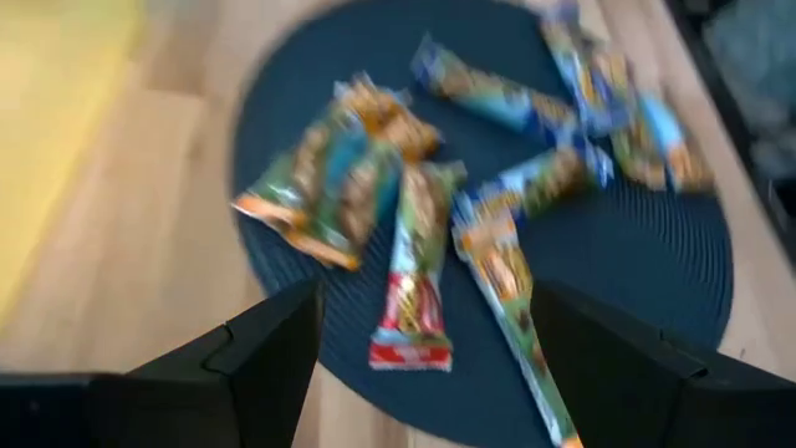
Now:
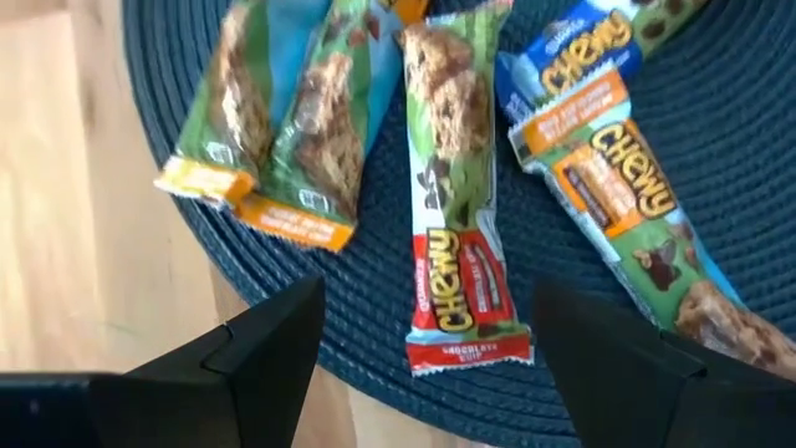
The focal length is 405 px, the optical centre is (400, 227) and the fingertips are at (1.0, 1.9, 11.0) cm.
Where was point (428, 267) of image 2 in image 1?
[399, 291]
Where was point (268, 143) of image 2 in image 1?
[316, 202]
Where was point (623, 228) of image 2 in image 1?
[509, 298]
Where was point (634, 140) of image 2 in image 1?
[518, 254]
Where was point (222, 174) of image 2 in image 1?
[285, 210]
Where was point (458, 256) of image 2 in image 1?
[418, 289]
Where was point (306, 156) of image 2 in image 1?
[339, 213]
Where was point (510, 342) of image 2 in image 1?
[438, 353]
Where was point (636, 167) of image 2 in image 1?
[518, 267]
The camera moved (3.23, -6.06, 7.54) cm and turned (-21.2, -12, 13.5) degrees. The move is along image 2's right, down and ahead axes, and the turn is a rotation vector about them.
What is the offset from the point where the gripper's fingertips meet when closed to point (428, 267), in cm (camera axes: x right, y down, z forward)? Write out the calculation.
Same point in image 1: (399, 291)
Lens distortion: small
Without the rotation = (399, 291) rotated by (21.2, 12, -13.5) degrees = (483, 128)
Shift in y = 128 - 267 = -139 px
Pixels from centre = 128 - 227 = -99 px
Depth = (focal length × move down - pixels from centre × move ahead) / shift = (405 × (-6.06) - (-99) × 7.54) / (-139) = (-2454.3 - (-746.46)) / (-139) = -1707.84 / (-139) = 12.3 cm
Right of the camera = (x - centre x) × depth / focal length = (428 - 400) × 12.3 / 405 = 0.9 cm
Down from the camera = (y - centre y) × depth / focal length = (267 - 227) × 12.3 / 405 = 1.2 cm
Offset = (right, down, depth) - fingertips = (0.9, 1.2, 12.3) - (1.0, 1.9, 11.0) = (-0.1, -0.7, 1.3) cm
Between the fingers? maybe
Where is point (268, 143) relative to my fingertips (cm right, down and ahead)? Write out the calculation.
Same point in image 1: (316, 202)
Lens distortion: small
Without the rotation = (316, 202) rotated by (21.2, 12, -13.5) degrees = (376, 56)
Shift in x = 376 - 268 = 108 px
Pixels from centre = 376 - 400 = -24 px
Depth = (focal length × move right - pixels from centre × move ahead) / shift = (405 × 3.23 - (-24) × 7.54) / 108 = (1308.15 - (-180.96)) / 108 = 1489.11 / 108 = 13.8 cm
Right of the camera = (x - centre x) × depth / focal length = (268 - 400) × 13.8 / 405 = -4.5 cm
Down from the camera = (y - centre y) × depth / focal length = (143 - 227) × 13.8 / 405 = -2.9 cm
Offset = (right, down, depth) - fingertips = (-4.5, -2.9, 13.8) - (1.0, 1.9, 11.0) = (-5.5, -4.8, 2.8) cm
Between the fingers? no
